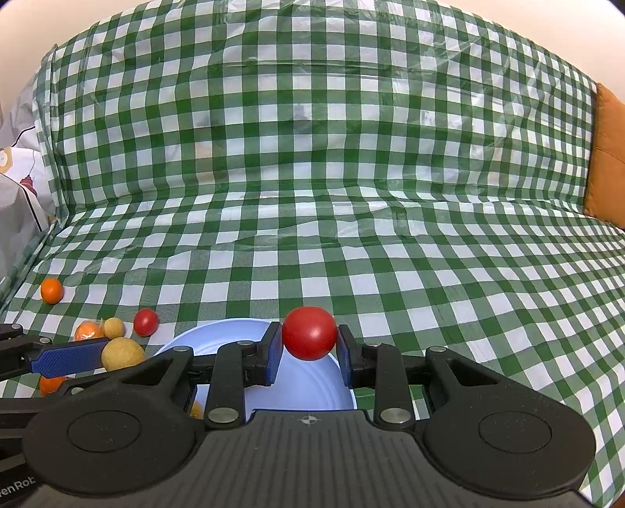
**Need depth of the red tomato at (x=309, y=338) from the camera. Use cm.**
13.2

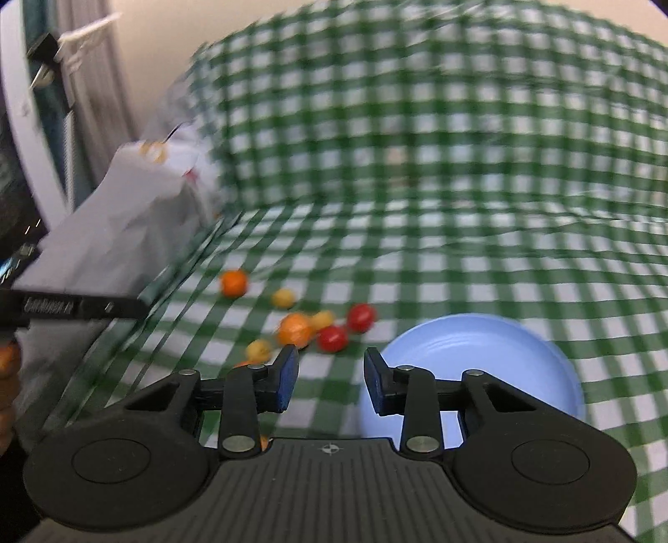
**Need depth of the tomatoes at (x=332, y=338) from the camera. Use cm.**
34.4

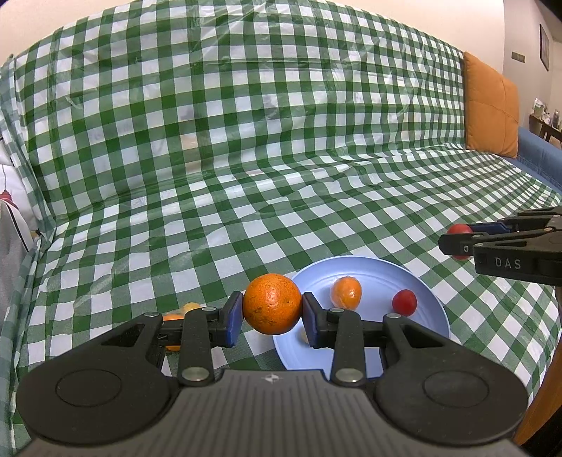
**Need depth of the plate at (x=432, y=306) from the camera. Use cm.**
26.4

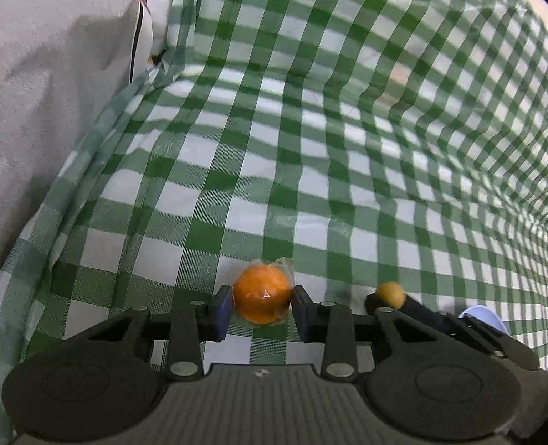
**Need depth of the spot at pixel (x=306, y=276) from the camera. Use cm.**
22.4

